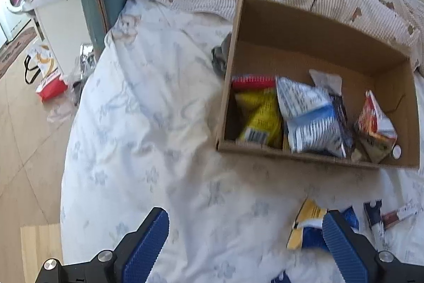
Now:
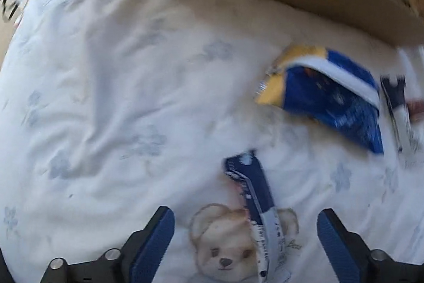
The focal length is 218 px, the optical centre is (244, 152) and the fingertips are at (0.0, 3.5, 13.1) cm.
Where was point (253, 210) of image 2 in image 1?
out of view
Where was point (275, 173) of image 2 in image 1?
[297, 281]
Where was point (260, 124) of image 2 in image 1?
[288, 254]
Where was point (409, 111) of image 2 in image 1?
[383, 223]
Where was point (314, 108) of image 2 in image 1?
[319, 244]
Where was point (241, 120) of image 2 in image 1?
[277, 253]
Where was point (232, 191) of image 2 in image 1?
out of view
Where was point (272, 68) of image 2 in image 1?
[295, 224]
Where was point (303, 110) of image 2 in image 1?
[312, 246]
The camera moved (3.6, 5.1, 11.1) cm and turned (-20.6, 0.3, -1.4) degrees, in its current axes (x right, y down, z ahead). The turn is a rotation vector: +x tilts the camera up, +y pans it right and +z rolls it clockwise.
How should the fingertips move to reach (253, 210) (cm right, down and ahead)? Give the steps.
Match in image 1: out of view, so can't triangulate
Depth by eye ≈ 12.1 cm
Right of the camera = (x − centre x) × depth ÷ focal length = (253 − 244) × 12.1 ÷ 218 = 0.5 cm
Down from the camera = (y − centre y) × depth ÷ focal length = (210 − 152) × 12.1 ÷ 218 = 3.2 cm
Offset = (right, down, depth) − fingertips = (0.5, 3.2, 12.1) − (0.0, 3.5, 13.1) = (0.5, -0.3, -1.0) cm
Between the fingers? yes
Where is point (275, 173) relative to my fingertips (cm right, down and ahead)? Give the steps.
Match in image 1: (297, 281)
Lens distortion: too large to triangulate
Depth by eye ≈ 14.4 cm
Right of the camera = (x − centre x) × depth ÷ focal length = (275 − 244) × 14.4 ÷ 218 = 2.0 cm
Down from the camera = (y − centre y) × depth ÷ focal length = (173 − 152) × 14.4 ÷ 218 = 1.4 cm
Offset = (right, down, depth) − fingertips = (2.0, 1.4, 14.4) − (0.0, 3.5, 13.1) = (2.0, -2.1, 1.3) cm
Between the fingers? no
